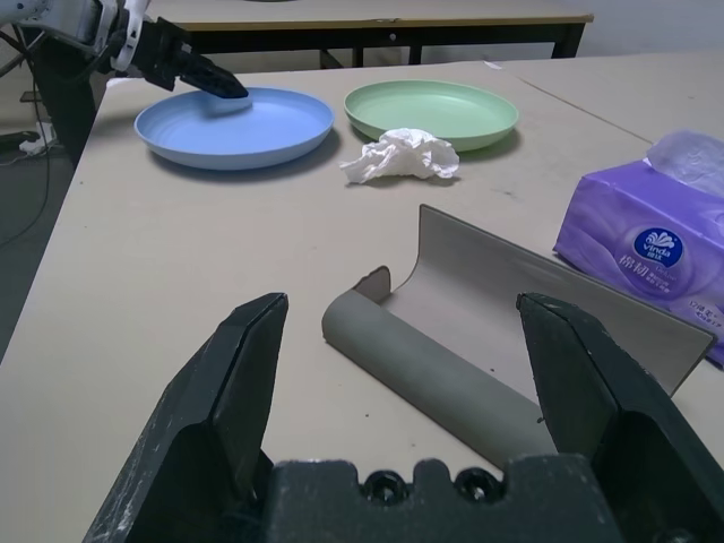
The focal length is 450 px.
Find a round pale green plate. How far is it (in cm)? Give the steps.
Pixel: (464, 115)
Endpoints: (345, 101), (514, 125)
Size in the image = sqrt((514 - 345)**2 + (125 - 101)**2) = 171 px
Physical size ~ 18.8 cm
Depth = focal length * physical size / size in the image = 450 * 18.8 / 171 = 49.5 cm
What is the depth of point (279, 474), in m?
0.063
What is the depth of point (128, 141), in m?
0.442
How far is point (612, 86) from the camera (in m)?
0.701
